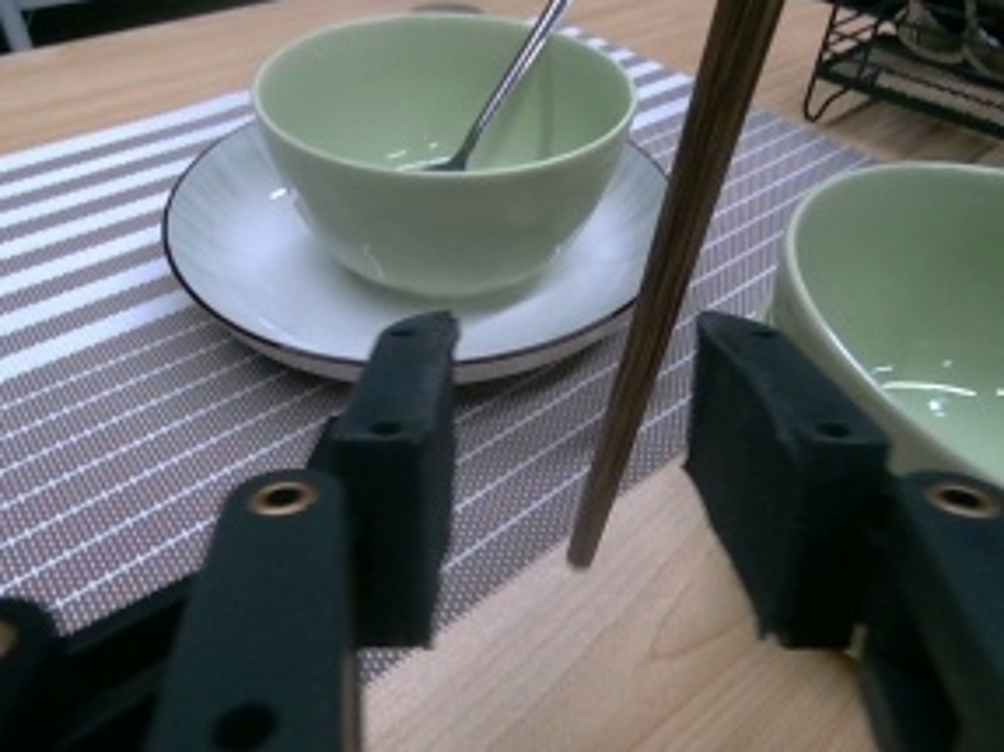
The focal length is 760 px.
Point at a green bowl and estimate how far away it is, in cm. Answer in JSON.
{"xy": [372, 92], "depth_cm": 28.4}
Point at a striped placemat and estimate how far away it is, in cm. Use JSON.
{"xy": [19, 410], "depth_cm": 22.7}
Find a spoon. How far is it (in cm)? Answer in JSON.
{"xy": [540, 29], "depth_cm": 27.9}
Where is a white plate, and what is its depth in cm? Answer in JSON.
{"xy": [306, 313], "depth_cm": 25.7}
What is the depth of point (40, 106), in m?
0.38
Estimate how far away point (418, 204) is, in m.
0.21
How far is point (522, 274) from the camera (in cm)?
24.5
